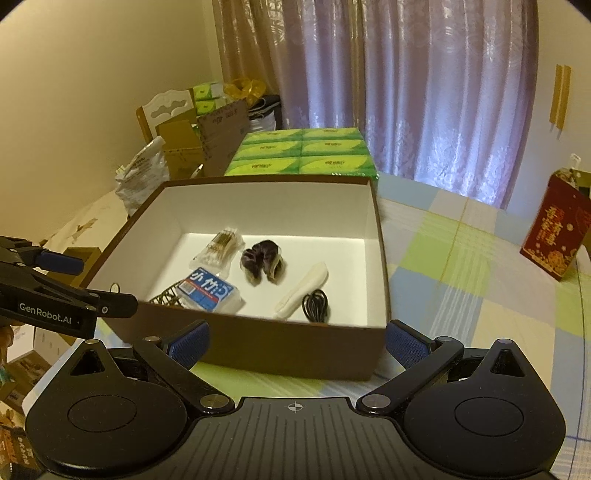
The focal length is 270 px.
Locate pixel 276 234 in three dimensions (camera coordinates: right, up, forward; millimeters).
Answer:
(-30, 36, 473)

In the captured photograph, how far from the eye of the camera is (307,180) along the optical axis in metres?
0.395

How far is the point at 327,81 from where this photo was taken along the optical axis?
4.180 ft

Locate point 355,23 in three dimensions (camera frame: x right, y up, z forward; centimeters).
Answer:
(29.4, 112.3, 95.5)

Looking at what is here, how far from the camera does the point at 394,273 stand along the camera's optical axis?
39.6 cm

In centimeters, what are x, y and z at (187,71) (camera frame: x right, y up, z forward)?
(-74.1, 127.7, 150.1)

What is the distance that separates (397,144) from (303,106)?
0.593m

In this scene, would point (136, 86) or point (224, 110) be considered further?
point (136, 86)

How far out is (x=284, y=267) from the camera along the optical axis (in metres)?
0.423

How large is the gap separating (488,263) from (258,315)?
0.386 m

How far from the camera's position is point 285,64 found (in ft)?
4.389

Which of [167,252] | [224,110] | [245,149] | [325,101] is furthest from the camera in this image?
[325,101]

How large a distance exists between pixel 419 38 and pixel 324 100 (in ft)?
2.116

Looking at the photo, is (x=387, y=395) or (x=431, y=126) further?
(x=431, y=126)

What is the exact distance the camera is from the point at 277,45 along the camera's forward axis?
127.0 cm

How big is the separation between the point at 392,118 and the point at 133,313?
1.464m

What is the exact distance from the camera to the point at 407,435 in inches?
1.75

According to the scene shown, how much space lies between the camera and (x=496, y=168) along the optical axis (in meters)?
1.087

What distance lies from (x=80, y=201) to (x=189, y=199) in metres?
1.356

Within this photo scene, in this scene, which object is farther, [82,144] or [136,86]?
[136,86]

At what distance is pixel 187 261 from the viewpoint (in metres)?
0.449

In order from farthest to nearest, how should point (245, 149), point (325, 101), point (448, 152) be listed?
point (325, 101) > point (448, 152) > point (245, 149)

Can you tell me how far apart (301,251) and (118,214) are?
117.5cm
